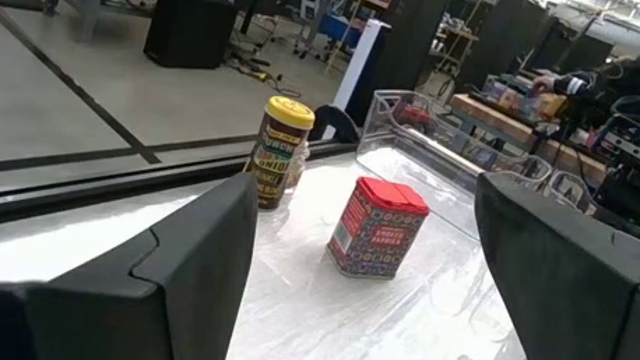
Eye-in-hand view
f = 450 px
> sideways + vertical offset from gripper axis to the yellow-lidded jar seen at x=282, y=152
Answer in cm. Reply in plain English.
To center the yellow-lidded jar seen at x=282, y=152 on the tool axis, the gripper moves 5.7 cm left and 12.7 cm down.
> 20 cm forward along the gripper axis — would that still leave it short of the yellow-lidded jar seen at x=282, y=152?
yep
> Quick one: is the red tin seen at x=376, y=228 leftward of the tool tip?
nope
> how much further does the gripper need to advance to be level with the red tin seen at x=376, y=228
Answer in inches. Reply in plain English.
The along-axis distance from the fingertips to the red tin seen at x=376, y=228 works out to 9.7 in.
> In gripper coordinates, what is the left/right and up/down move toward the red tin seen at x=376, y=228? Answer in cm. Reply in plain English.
To line the gripper up with the red tin seen at x=376, y=228 in its own frame, it should move 3.0 cm right and 17.4 cm down.
